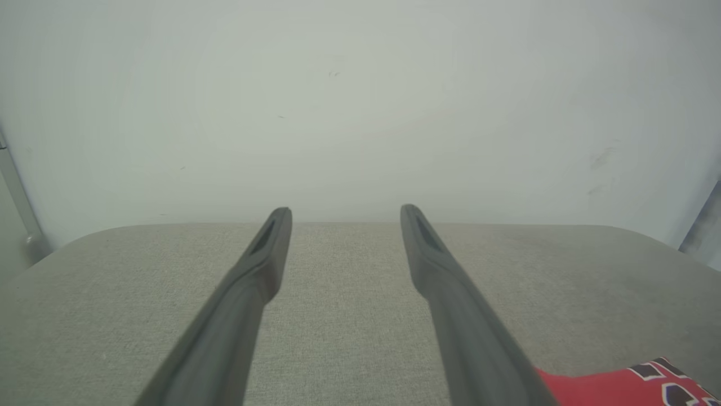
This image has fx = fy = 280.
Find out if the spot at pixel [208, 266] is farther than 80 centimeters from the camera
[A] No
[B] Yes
[A]
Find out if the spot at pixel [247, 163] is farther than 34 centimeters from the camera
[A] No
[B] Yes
[B]
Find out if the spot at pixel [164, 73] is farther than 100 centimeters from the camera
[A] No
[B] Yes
[A]
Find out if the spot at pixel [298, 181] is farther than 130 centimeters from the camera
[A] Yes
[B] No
[B]
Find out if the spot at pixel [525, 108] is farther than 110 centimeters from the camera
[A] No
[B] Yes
[A]
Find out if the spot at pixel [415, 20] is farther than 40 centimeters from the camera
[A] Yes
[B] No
[A]
